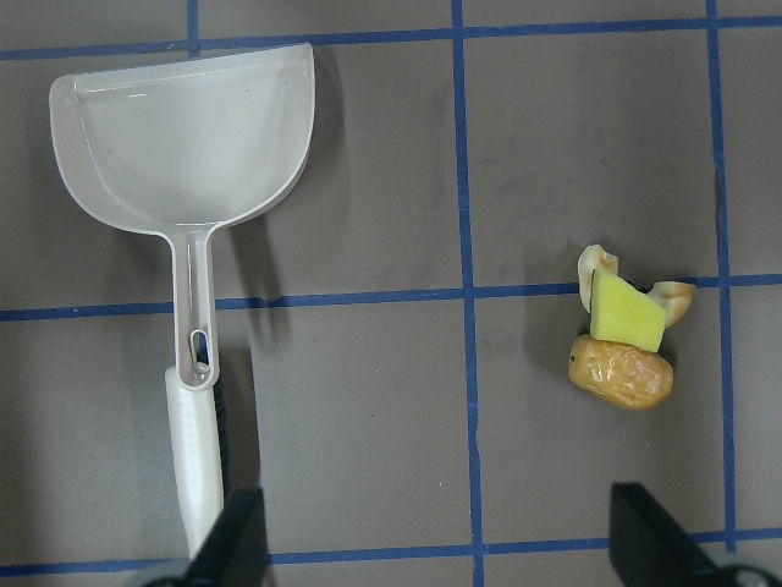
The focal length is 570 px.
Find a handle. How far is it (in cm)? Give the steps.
Location: (191, 409)
Edges: (173, 463), (219, 458)
Size in pixels = sqrt((219 - 173)^2 + (463 - 458)^2) = 46 px
True size ≈ 3.9 cm
Distance = focal length * true size / size in pixels = 570 * 3.9 / 46 = 48.3 cm
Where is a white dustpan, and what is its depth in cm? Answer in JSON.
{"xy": [175, 152], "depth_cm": 51.5}
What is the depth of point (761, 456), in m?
0.53
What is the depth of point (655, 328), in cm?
47.1
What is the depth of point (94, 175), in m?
0.50
